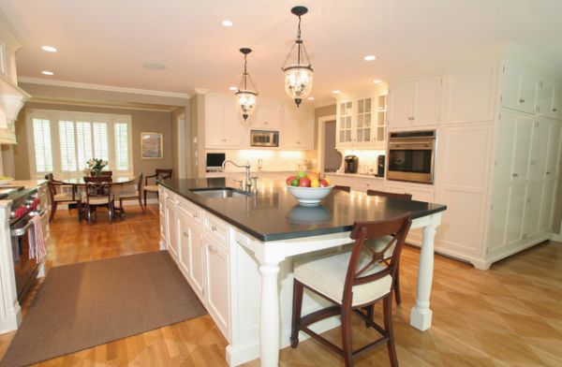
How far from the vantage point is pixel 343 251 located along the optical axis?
2080 millimetres

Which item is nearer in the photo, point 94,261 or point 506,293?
point 506,293

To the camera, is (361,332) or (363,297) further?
(361,332)

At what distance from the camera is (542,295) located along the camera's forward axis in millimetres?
2822

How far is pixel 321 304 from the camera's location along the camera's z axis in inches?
84.7

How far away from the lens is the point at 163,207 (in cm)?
371

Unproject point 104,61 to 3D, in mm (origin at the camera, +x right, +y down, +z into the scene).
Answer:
(-2295, -1589, 3809)

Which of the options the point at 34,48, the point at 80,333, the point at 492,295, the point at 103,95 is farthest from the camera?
the point at 103,95

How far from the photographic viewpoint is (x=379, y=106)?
4.93m

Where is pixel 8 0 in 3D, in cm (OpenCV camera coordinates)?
(-217, -146, 234)

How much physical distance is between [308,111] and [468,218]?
13.8 feet

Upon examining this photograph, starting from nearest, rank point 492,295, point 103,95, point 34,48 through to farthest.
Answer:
point 492,295, point 34,48, point 103,95

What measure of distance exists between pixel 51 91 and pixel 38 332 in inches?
169

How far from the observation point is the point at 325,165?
687cm

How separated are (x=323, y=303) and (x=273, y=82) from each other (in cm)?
376

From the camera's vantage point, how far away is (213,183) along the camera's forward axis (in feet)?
11.8

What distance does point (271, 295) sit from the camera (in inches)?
57.1

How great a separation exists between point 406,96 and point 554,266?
278cm

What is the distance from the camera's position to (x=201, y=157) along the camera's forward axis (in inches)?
224

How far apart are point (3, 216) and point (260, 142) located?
4.63m

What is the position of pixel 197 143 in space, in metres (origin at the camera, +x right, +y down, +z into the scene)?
(-1.64, -0.78, 5.75)

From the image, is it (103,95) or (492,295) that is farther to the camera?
(103,95)

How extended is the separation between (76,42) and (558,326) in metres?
5.25
